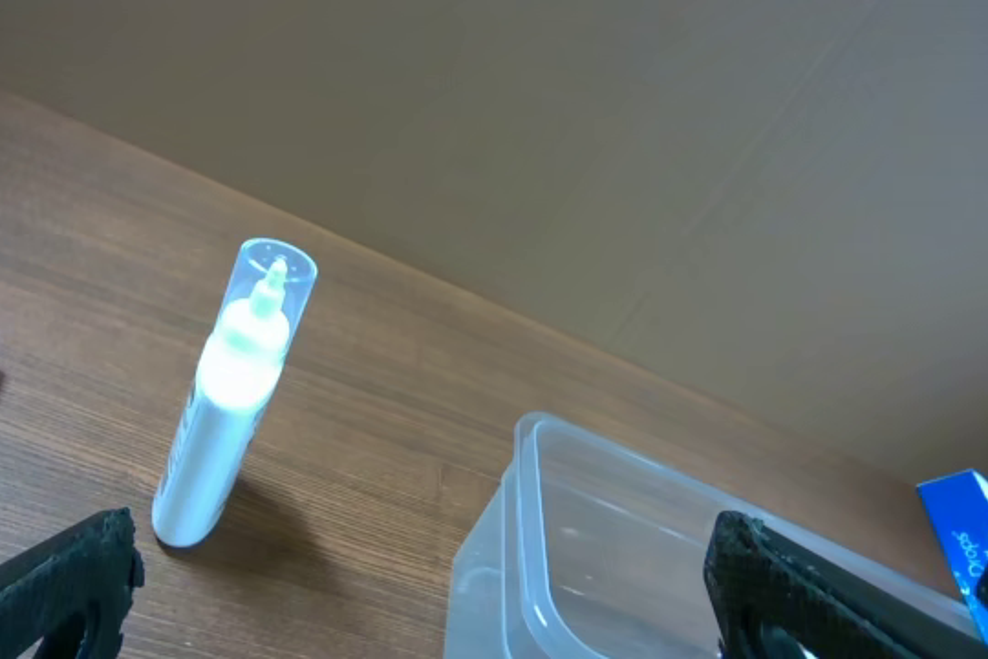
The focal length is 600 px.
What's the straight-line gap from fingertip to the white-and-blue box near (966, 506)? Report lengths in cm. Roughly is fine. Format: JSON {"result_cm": 32}
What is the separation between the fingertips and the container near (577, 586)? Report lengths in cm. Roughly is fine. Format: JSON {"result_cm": 27}
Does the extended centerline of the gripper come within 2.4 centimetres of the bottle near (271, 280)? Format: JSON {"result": false}
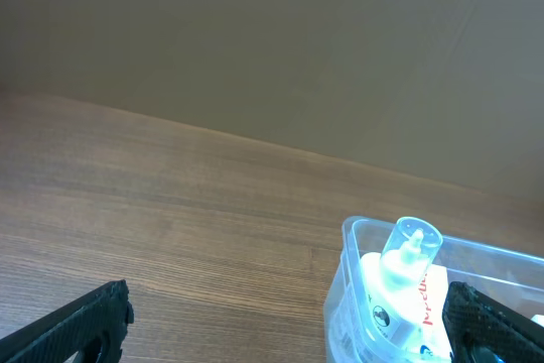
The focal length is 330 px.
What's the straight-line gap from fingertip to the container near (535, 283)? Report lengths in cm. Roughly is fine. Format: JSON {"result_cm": 32}
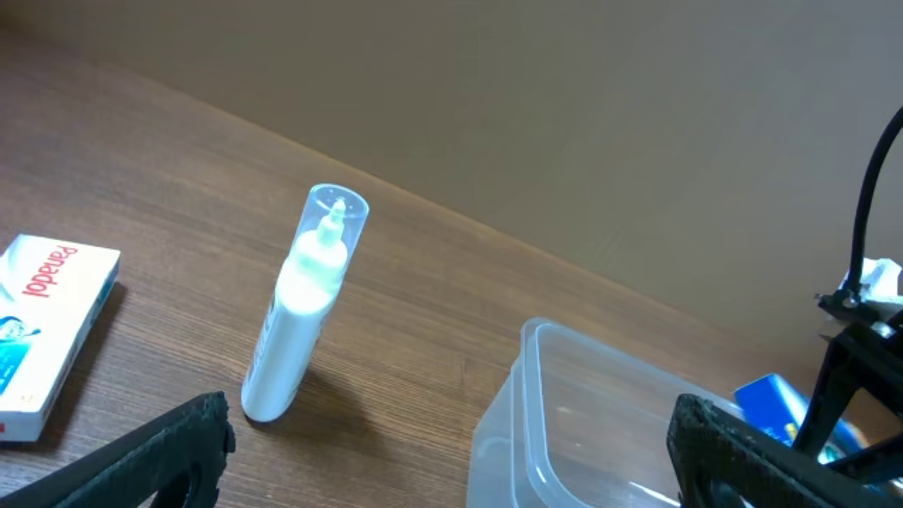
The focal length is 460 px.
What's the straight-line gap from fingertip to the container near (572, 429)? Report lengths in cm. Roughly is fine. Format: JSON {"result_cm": 26}
